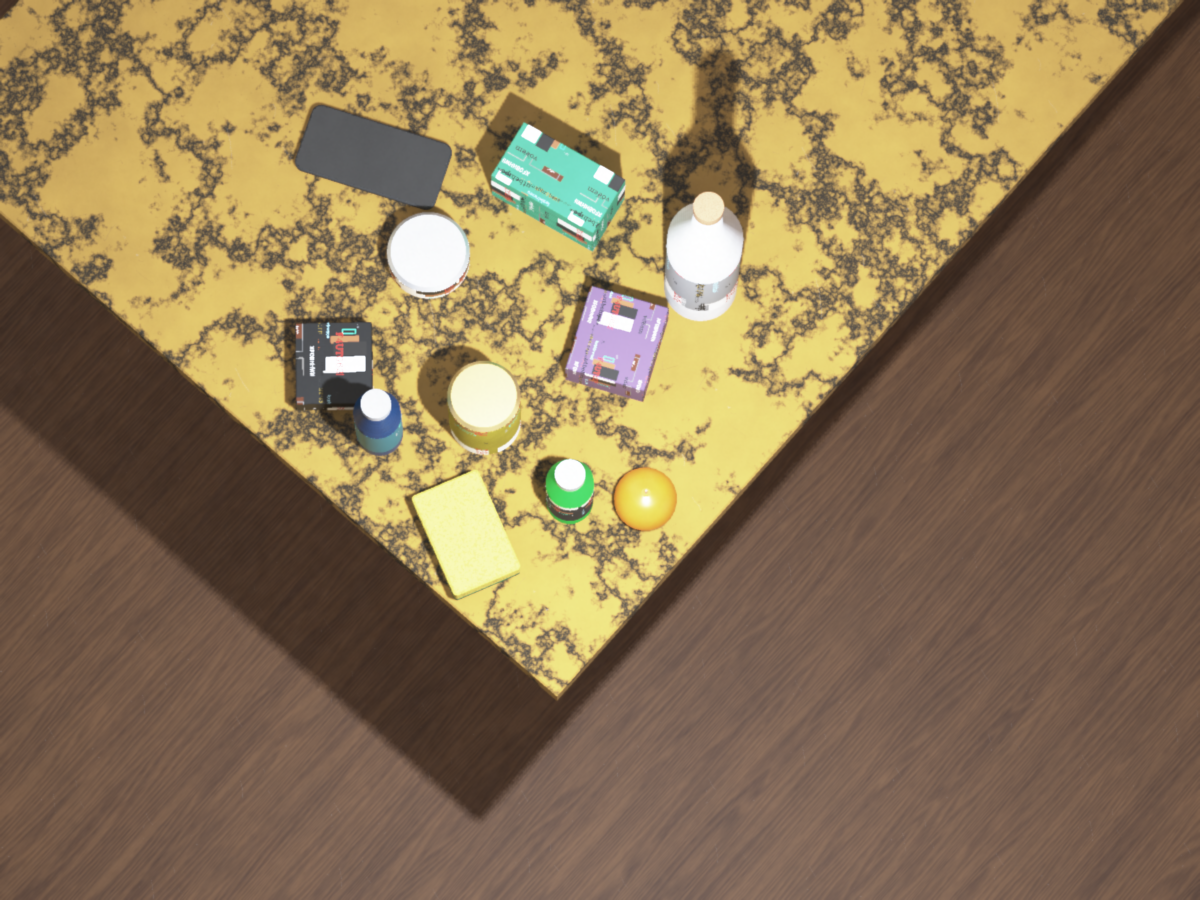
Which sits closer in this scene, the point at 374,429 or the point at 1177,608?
the point at 374,429

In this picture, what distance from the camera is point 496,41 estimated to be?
18.241ft

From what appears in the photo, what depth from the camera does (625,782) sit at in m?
6.04

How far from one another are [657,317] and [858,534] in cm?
74.3

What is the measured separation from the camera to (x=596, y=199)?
544.3 cm

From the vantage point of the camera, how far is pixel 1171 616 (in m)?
6.09

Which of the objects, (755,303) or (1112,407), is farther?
(1112,407)

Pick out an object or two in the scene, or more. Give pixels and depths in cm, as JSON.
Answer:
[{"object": "phone", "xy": [373, 157], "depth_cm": 552.2}, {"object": "bottle", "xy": [703, 258], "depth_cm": 529.2}]

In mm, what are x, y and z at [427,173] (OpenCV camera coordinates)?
(-179, -287, 5518)

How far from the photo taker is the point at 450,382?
211.31 inches

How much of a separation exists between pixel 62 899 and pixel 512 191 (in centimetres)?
107.6

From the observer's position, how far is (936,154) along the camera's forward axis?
5536mm

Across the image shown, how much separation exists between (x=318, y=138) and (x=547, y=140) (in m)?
0.25

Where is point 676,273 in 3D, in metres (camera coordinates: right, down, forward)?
(0.077, -0.178, 5.357)

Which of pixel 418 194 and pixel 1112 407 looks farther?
pixel 1112 407

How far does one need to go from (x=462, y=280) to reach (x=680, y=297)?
23.4 cm

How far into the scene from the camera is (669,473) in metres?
5.46

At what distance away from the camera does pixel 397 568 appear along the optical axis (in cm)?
609.3
